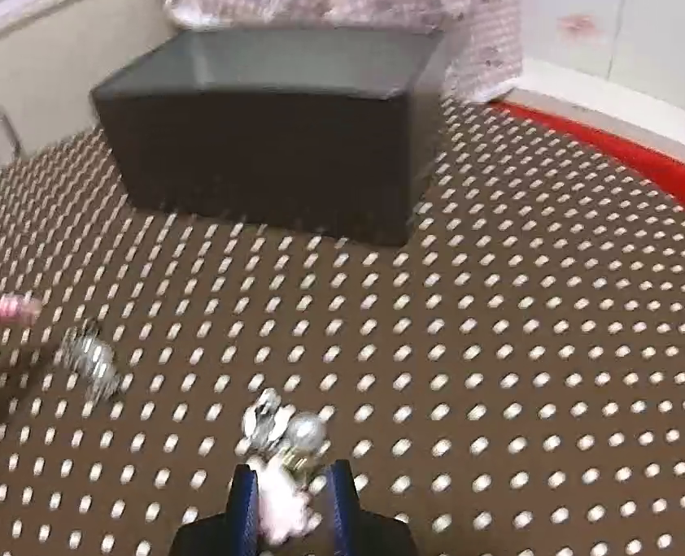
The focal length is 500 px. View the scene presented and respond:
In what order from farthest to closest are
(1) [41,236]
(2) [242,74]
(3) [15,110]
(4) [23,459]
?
(3) [15,110], (1) [41,236], (2) [242,74], (4) [23,459]

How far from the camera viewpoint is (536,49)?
1.31 m

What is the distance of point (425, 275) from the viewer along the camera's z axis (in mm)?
193

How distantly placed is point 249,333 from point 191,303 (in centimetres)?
3.0

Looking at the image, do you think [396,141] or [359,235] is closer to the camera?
[396,141]

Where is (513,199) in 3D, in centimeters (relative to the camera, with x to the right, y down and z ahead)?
(8.2, -4.0, 23.1)

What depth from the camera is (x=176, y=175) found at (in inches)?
8.59

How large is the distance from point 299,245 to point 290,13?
2.353ft

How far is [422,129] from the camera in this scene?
0.20 meters

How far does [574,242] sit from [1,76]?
2.893 feet

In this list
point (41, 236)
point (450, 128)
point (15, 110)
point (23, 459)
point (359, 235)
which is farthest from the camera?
point (15, 110)

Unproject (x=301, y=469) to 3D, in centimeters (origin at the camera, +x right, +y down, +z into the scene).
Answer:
(-1.1, 5.4, 13.4)

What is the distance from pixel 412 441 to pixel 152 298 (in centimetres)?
11.6

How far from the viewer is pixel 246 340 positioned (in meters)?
0.17

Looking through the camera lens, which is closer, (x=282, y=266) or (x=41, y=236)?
(x=282, y=266)

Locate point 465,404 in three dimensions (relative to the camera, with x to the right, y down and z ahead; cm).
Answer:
(3.9, 3.8, 15.1)

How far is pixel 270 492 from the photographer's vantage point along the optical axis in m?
0.13

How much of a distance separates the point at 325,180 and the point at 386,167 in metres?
0.03

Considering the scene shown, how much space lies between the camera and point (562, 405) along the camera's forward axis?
149 mm

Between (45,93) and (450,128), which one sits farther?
(45,93)

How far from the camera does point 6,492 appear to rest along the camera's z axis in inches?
5.16

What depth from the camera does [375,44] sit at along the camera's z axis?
0.21 m

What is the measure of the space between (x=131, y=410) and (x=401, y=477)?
0.09 metres
